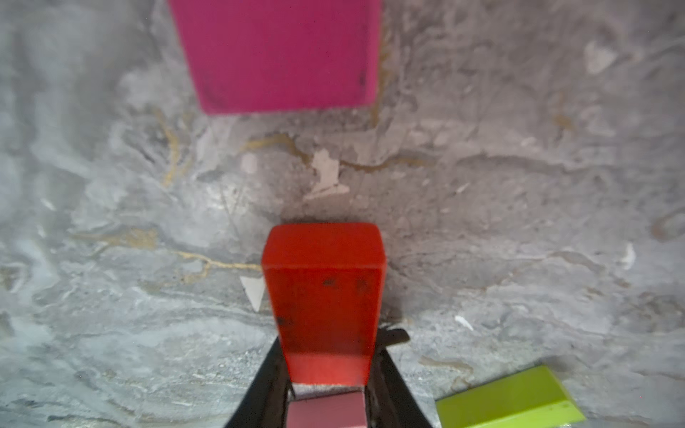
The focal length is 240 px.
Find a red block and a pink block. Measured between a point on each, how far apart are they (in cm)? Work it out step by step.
Red block: at (322, 262), depth ≈ 5.3 cm
Pink block: at (336, 411), depth ≈ 12.7 cm
Gap in the image plane ≈ 8.8 cm
Depth gap = 12.7 − 5.3 = 7.4 cm
Straight-line distance = √(gap in the image plane² + depth gap²) = √(8.8² + 7.4²) = 11.5 cm
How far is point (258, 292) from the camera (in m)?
0.08
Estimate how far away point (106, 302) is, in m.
0.09
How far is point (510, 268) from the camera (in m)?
0.08
